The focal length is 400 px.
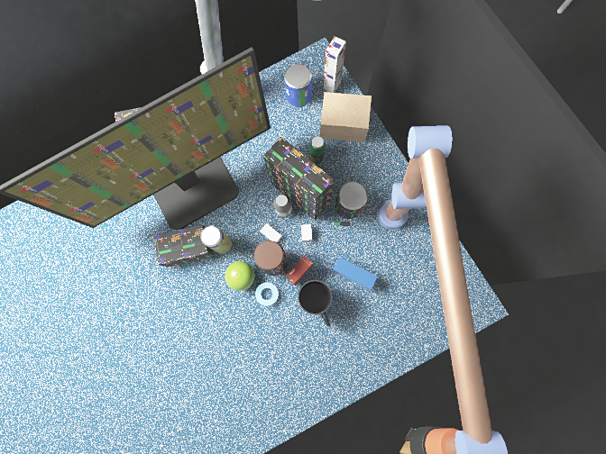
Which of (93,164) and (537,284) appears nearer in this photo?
(93,164)

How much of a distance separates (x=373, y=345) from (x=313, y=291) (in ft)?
0.671

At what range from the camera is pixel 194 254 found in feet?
3.343

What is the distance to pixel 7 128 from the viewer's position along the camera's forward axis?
3.725ft

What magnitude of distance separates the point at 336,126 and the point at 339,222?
254 mm

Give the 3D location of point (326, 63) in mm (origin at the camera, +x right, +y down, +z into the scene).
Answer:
(61, -426, 1044)

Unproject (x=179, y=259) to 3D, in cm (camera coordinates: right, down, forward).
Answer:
(-32.0, 8.5, 102.1)

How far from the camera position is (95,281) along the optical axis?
1.077 m

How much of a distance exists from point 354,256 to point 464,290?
40.0 centimetres

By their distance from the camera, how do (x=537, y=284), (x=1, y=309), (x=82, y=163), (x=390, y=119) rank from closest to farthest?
(x=82, y=163)
(x=1, y=309)
(x=390, y=119)
(x=537, y=284)

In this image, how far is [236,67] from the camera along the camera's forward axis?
2.415 feet

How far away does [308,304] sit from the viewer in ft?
3.454

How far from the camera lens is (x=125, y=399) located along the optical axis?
1.015 meters

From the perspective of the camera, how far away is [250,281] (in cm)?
101.8

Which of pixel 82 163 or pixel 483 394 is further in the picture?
pixel 82 163

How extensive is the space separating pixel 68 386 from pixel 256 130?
0.834 metres

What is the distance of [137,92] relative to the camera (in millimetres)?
1291

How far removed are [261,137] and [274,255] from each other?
39.6cm

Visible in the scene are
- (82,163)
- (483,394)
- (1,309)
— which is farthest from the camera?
(1,309)

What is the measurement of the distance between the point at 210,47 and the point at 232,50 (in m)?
0.494

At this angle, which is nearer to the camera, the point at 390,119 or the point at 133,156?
the point at 133,156

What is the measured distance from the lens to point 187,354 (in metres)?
1.035

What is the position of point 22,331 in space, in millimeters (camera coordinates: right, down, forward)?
(-769, 287, 1052)
